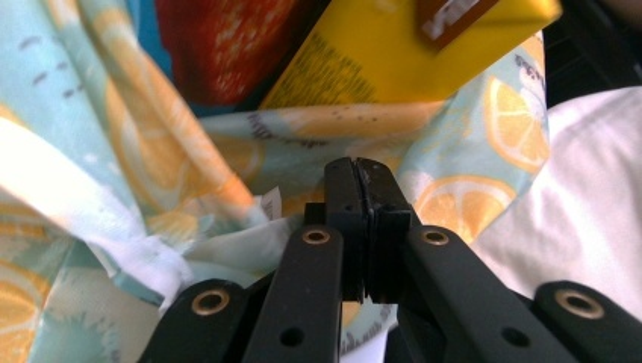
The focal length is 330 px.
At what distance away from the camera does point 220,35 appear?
8.8 centimetres

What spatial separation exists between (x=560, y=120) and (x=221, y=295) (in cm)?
27.3

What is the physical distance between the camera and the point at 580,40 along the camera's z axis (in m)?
0.36

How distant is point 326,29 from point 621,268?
18.0 cm

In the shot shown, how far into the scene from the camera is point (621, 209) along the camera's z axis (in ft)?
0.57

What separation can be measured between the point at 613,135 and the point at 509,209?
8.9 centimetres

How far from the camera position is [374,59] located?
8.6 centimetres

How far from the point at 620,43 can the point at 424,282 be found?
1.490 ft

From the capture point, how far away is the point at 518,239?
0.18 m

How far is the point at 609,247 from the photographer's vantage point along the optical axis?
16.4 cm

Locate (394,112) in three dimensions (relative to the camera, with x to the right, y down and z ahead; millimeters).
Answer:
(22, -20, 97)

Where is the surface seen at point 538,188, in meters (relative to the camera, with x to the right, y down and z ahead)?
(0.130, 0.004, 0.195)

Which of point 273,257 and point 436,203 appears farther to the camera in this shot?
point 436,203

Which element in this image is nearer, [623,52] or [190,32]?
[190,32]

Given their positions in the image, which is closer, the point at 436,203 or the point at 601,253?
the point at 436,203

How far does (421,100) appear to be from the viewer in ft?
0.31

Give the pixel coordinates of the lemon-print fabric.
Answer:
(250,227)

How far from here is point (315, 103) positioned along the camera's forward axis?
0.10 metres
